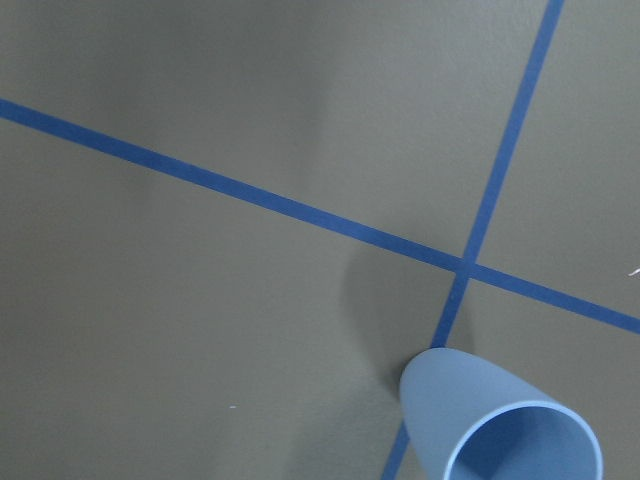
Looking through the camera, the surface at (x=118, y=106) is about 10 in away.
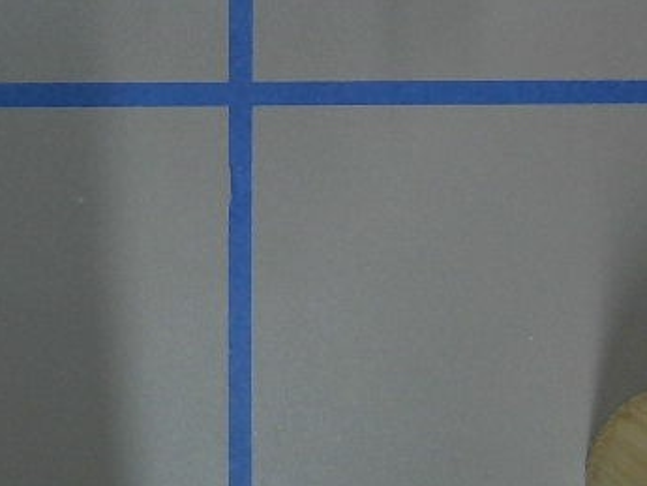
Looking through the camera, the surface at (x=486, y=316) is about 15 in away.
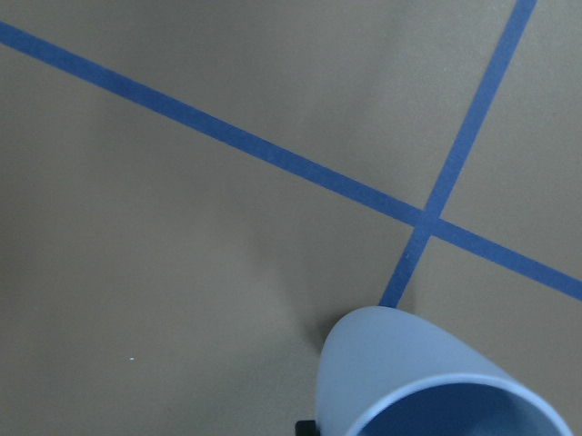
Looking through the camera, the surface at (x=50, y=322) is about 9 in away.
